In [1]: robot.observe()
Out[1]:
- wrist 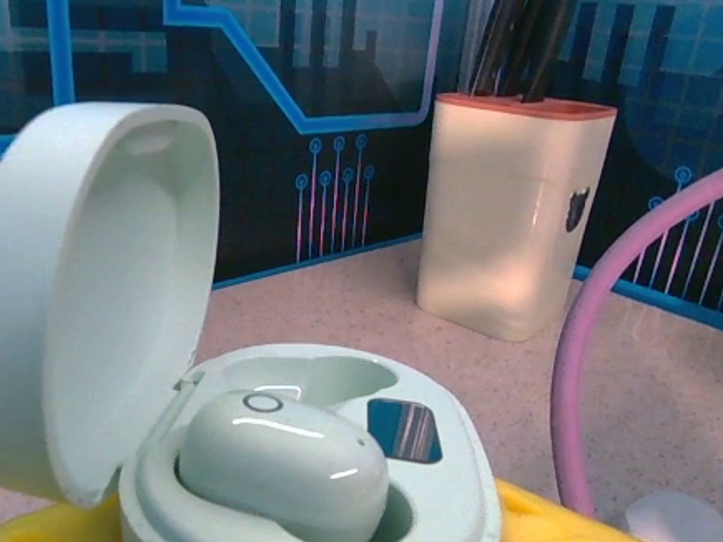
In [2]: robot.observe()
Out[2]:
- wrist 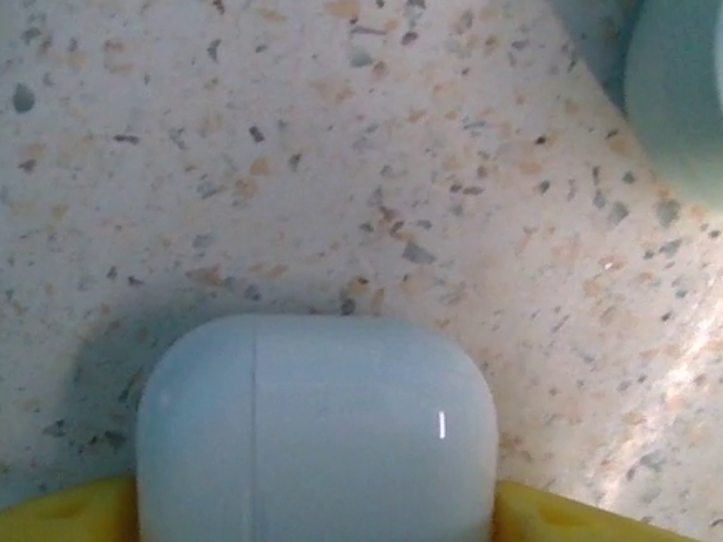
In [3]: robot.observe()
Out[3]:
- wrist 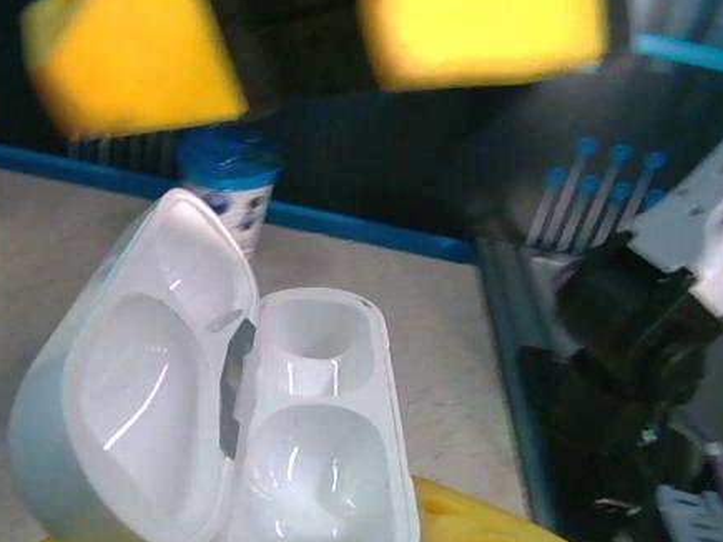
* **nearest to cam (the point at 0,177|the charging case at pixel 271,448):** The charging case at pixel 271,448
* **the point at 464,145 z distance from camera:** 705 mm
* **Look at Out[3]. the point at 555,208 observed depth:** 736 mm
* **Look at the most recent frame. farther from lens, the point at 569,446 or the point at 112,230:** The point at 112,230
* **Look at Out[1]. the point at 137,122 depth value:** 62 mm
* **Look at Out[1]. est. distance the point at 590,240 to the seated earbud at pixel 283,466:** 824 mm
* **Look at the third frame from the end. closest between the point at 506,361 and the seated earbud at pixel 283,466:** The seated earbud at pixel 283,466
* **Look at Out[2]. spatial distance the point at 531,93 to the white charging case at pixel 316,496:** 59 mm
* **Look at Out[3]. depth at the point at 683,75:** 664 mm
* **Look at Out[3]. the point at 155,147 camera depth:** 719 mm
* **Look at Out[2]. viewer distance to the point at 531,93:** 90 mm
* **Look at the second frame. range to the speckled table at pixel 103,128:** 84 mm
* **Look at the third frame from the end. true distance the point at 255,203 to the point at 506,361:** 311 mm
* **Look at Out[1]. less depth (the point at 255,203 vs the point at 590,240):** The point at 255,203
